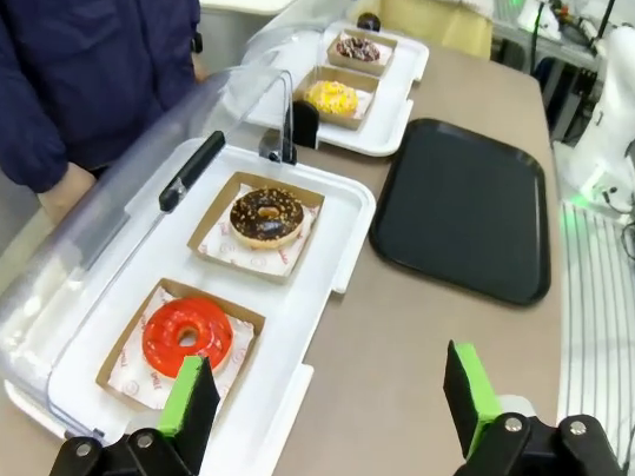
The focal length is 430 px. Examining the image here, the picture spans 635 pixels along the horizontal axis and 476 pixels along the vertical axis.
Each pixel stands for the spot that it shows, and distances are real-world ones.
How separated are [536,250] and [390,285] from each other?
0.821 ft

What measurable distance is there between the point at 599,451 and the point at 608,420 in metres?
0.67

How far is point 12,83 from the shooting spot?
42.9cm

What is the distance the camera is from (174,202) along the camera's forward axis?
12.32 inches

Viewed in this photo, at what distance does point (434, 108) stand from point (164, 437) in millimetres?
803

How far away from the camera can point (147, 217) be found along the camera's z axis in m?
0.32

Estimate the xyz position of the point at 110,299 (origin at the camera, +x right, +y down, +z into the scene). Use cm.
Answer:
(-25.0, 7.6, 47.1)

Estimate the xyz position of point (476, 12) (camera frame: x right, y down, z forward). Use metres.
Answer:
(0.503, -0.697, 1.139)

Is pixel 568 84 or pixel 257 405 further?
pixel 568 84

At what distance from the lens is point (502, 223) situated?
0.61 m

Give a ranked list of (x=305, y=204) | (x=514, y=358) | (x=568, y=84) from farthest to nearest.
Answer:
(x=568, y=84) > (x=305, y=204) > (x=514, y=358)

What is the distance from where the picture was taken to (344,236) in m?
0.56

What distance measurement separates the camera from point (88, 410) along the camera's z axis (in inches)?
14.95

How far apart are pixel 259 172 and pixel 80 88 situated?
0.994ft

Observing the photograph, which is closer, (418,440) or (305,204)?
(418,440)

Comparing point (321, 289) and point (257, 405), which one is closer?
point (257, 405)

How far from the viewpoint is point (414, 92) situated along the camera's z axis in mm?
823

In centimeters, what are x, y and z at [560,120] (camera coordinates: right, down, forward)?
(111.7, -52.9, 169.0)

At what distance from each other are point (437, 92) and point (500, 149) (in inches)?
7.66

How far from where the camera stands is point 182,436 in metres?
0.10

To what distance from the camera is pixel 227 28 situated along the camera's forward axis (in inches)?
45.41

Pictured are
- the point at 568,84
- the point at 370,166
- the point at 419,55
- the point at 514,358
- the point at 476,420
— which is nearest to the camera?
the point at 476,420

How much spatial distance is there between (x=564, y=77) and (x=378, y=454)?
180.4cm
